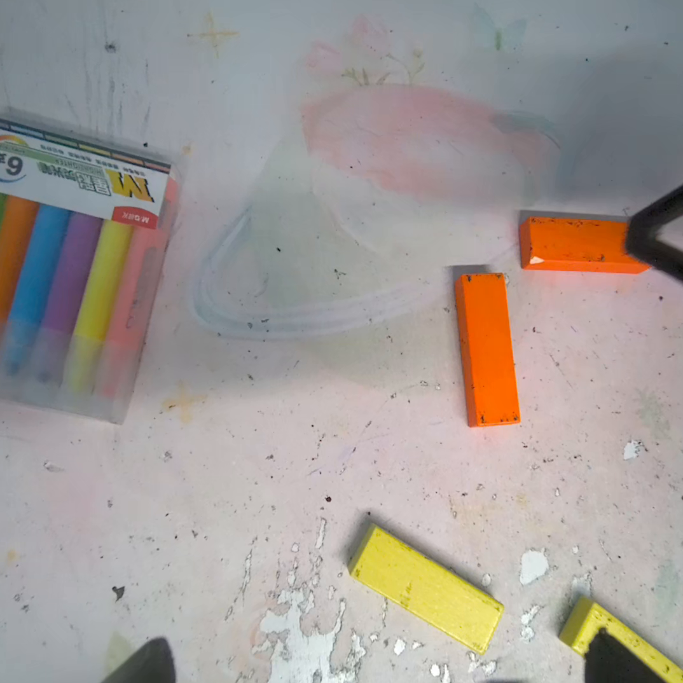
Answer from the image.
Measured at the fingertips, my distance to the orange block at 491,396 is 7 in.
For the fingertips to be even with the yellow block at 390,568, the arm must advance 4 in.
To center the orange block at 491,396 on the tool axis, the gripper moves 3 in right and 1 in down.
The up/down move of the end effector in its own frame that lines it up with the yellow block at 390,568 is 4 in down.
